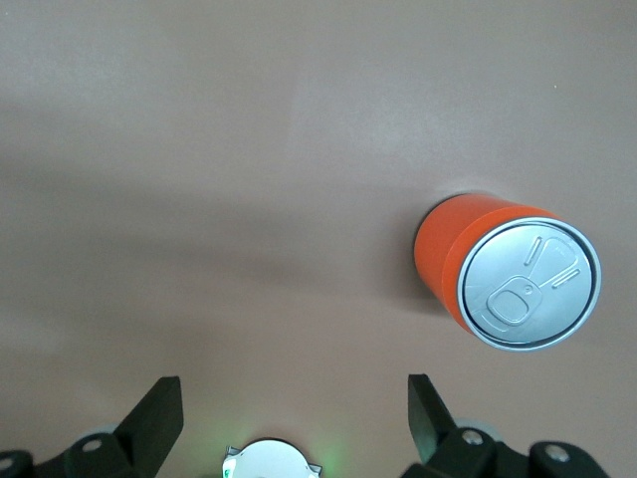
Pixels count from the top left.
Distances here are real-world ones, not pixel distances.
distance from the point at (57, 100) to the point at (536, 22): 77 cm.
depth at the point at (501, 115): 60 cm.
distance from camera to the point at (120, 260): 68 cm.
